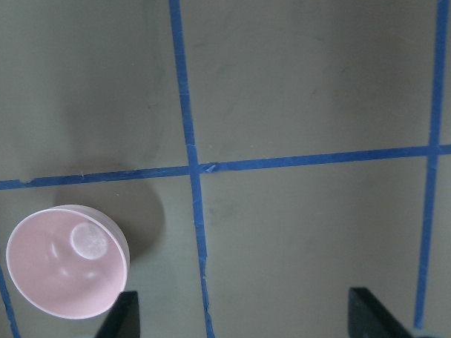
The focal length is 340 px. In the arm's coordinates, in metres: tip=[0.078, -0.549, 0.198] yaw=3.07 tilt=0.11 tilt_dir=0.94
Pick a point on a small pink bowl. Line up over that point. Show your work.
Small pink bowl: at (68, 261)
Where the gripper would land: (240, 191)
Gap right in the image: about -0.197 m
Gap up in the image: about -0.084 m
Image right, in the arm's axes = (cos(yaw), sin(yaw)) = (cos(3.07), sin(3.07)) = (-0.997, 0.072)
Image up, in the arm's axes = (-sin(yaw), cos(yaw)) = (-0.072, -0.997)
Move = gap right * image right + gap up * image up = -0.197 * (-0.997, 0.072) + (-0.084) * (-0.072, -0.997) = (0.202, 0.070) m
Target = tip + move = (0.078, -0.549) + (0.202, 0.070) = (0.280, -0.479) m
Length of the move = sqrt(0.202^2 + 0.070^2) = 0.214 m
Lined up already (within 0.02 m)? 0.214 >= 0.02, so no
